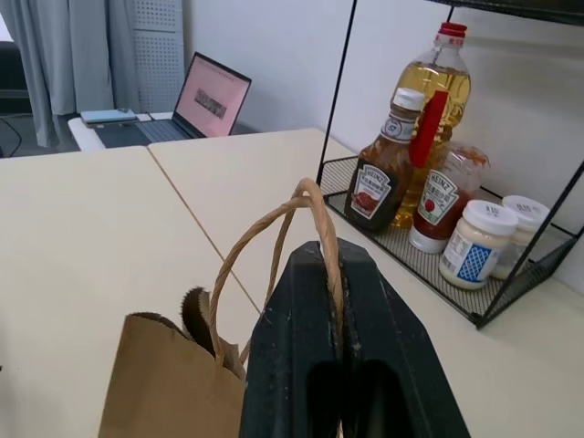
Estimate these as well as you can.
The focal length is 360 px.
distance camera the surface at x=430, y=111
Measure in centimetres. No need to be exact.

I'd say 46 cm.

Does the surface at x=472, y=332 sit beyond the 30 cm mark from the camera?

Yes.

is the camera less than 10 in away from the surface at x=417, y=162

No.

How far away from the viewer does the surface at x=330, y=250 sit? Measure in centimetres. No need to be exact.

I'd say 8 cm.

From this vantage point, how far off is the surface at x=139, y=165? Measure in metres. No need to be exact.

I'd estimate 0.61 m.

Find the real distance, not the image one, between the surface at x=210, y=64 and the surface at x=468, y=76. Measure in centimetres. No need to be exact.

About 84 cm apart.

